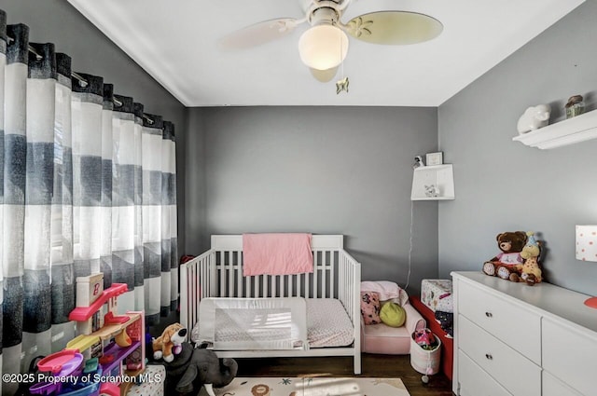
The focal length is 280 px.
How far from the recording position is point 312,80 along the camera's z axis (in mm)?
2361

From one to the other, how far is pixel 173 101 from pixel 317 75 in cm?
181

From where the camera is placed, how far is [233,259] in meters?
3.04

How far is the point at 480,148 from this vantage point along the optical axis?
7.59 ft

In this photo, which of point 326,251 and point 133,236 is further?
point 326,251

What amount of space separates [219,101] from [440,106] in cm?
233

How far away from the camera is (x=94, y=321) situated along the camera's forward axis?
1416 mm

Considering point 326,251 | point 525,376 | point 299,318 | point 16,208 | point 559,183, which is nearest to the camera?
point 16,208

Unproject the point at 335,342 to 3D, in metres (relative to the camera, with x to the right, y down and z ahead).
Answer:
(0.28, 1.11, 2.16)

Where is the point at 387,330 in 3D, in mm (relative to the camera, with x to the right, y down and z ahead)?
(810, 1205, 2553)

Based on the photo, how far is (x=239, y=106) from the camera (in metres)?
3.04

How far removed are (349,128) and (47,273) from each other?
2.70 meters

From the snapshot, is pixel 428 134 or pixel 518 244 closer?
pixel 518 244

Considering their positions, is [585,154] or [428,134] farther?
[428,134]

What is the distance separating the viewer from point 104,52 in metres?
1.73

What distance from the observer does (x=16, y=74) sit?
1104 mm

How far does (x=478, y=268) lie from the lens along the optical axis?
7.64 ft

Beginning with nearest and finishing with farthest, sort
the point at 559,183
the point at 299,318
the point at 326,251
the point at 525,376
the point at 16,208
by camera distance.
the point at 16,208 → the point at 525,376 → the point at 559,183 → the point at 299,318 → the point at 326,251

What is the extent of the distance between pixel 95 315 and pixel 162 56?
5.54 feet

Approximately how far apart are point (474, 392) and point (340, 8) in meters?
2.25

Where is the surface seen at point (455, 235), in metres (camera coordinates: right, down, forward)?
(1.52, 0.36, 2.71)

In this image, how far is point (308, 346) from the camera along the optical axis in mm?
2104

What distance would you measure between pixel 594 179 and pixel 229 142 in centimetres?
282
